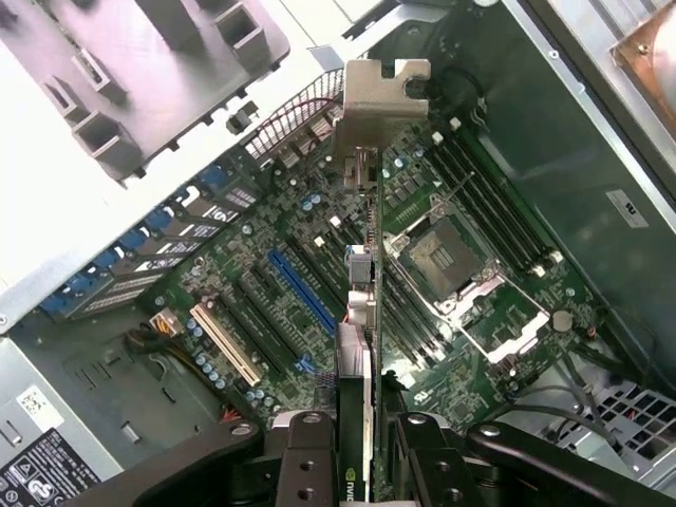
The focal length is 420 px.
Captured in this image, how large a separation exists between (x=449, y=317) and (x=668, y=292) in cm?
15.8

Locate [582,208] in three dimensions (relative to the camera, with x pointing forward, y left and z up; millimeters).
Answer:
(308, -183, 37)

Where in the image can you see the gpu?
(359, 306)

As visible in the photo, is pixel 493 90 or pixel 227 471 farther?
pixel 493 90

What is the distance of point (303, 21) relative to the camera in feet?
1.263

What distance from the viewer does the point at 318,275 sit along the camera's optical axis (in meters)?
0.364

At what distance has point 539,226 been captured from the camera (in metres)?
0.376

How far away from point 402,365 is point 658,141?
341 mm

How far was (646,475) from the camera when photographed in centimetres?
30.7

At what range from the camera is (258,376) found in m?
0.362

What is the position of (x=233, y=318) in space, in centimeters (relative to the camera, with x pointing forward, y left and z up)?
(36.5, 9.1, -5.3)

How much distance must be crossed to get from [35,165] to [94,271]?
0.199 m

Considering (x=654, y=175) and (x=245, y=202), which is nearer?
(x=654, y=175)

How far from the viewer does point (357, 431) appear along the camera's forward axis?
0.126m

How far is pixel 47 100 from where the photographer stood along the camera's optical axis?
1.242ft

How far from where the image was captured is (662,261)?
0.875 ft

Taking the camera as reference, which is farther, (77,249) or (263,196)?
(263,196)

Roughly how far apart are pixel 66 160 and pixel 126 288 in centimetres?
16.4
